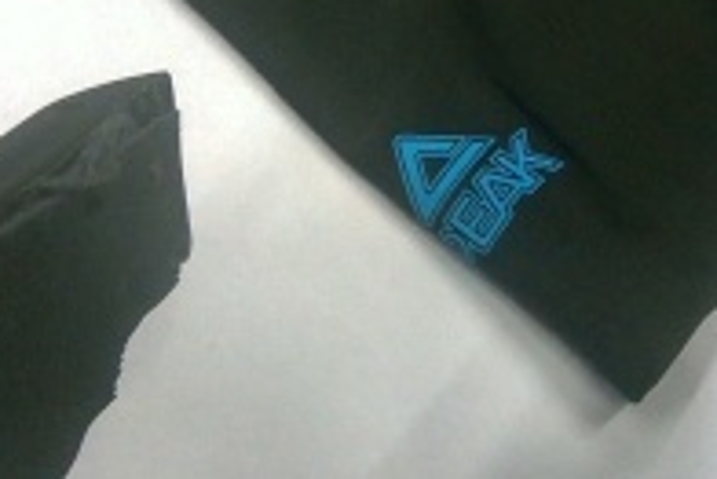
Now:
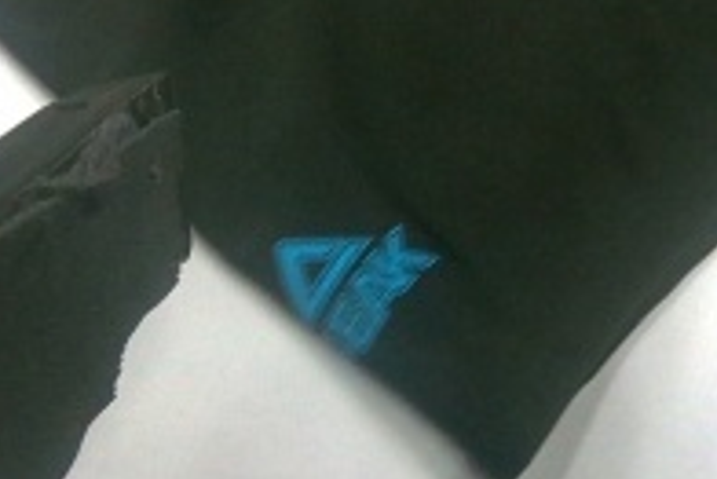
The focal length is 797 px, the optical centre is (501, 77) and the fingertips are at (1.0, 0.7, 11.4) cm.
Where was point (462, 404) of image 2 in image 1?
[587, 315]
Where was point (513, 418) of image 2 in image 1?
[642, 333]
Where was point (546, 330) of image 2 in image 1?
[678, 246]
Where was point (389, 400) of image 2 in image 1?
[509, 306]
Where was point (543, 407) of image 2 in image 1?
[674, 323]
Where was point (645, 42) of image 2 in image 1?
out of view
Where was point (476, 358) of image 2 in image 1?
[602, 269]
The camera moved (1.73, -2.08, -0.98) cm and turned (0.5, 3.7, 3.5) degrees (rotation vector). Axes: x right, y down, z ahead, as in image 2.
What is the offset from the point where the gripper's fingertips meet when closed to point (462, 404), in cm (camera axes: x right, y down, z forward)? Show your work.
Same point in image 1: (587, 315)
Lens distortion: small
Without the rotation = (587, 315) rotated by (-0.5, -3.7, -3.5) degrees = (550, 317)
Parallax in x = 550 - 462 = 88 px
Pixels from centre = 550 - 501 = 49 px
Depth = (focal length × move right - pixels from centre × move ahead) / parallax = (797 × 1.73 - 49 × (-0.98)) / 88 = (1378.81 - (-48.02)) / 88 = 1426.83 / 88 = 16.2 cm
Right of the camera = (x - centre x) × depth / focal length = (462 - 501) × 16.2 / 797 = -0.8 cm
Down from the camera = (y - centre y) × depth / focal length = (404 - 77) × 16.2 / 797 = 6.6 cm
Offset = (right, down, depth) - fingertips = (-0.8, 6.6, 16.2) - (1.0, 0.7, 11.4) = (-1.8, 5.9, 4.8) cm
Would closing now pinch that exact spot? no
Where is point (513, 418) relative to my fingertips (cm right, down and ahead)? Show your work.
Same point in image 1: (642, 333)
Lens distortion: small
Without the rotation = (642, 333) rotated by (-0.5, -3.7, -3.5) degrees = (605, 331)
Parallax in x = 605 - 513 = 92 px
Pixels from centre = 605 - 501 = 104 px
Depth = (focal length × move right - pixels from centre × move ahead) / parallax = (797 × 1.73 - 104 × (-0.98)) / 92 = (1378.81 - (-101.92)) / 92 = 1480.73 / 92 = 16.1 cm
Right of the camera = (x - centre x) × depth / focal length = (513 - 501) × 16.1 / 797 = 0.2 cm
Down from the camera = (y - centre y) × depth / focal length = (418 - 77) × 16.1 / 797 = 6.9 cm
Offset = (right, down, depth) - fingertips = (0.2, 6.9, 16.1) - (1.0, 0.7, 11.4) = (-0.8, 6.2, 4.7) cm
Would closing now pinch that exact spot? no
